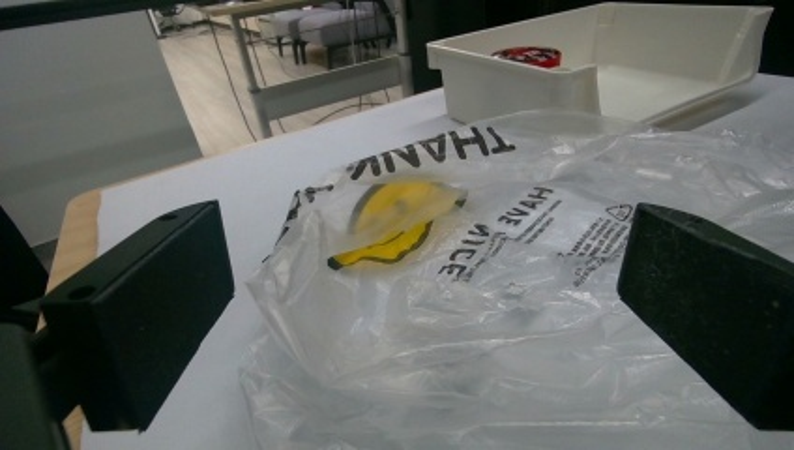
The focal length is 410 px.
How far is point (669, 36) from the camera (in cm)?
48.7
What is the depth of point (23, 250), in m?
1.097
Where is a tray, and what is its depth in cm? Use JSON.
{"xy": [676, 45], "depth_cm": 48.2}
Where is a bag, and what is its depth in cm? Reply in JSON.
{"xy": [487, 282], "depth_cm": 21.4}
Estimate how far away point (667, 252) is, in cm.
8.0
